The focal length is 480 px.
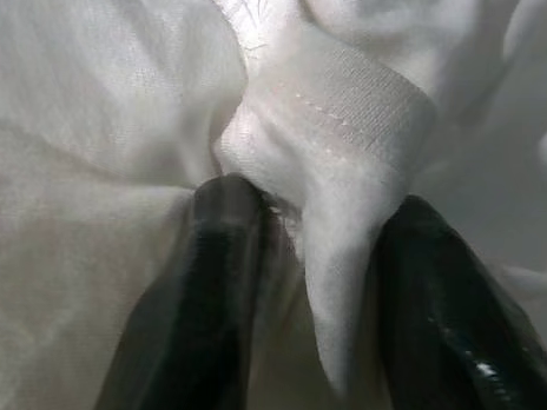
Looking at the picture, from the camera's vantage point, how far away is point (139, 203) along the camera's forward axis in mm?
88

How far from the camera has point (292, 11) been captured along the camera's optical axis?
0.09 meters

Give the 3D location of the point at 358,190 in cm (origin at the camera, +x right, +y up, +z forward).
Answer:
(1.3, 0.2, 7.1)

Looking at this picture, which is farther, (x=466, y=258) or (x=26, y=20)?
(x=26, y=20)

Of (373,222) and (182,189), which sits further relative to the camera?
(182,189)

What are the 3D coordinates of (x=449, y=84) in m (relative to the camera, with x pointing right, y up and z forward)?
(0.036, 0.025, 0.097)

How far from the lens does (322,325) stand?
0.242 feet

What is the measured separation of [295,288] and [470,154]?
57mm

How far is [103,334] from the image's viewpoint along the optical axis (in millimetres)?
75

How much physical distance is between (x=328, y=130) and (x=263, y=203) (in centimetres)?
2.0

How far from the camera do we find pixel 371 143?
0.07 meters

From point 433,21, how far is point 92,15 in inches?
2.76

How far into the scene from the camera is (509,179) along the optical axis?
0.376 feet

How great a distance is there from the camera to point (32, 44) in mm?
92

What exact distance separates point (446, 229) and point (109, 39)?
0.243 feet

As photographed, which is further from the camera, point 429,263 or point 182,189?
point 182,189

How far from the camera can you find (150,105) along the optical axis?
0.310 ft

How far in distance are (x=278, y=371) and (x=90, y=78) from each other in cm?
6.6

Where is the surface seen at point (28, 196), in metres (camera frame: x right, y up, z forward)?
(-0.040, 0.001, 0.080)

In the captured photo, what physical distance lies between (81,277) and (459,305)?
0.185 ft

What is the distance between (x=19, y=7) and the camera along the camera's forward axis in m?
0.09
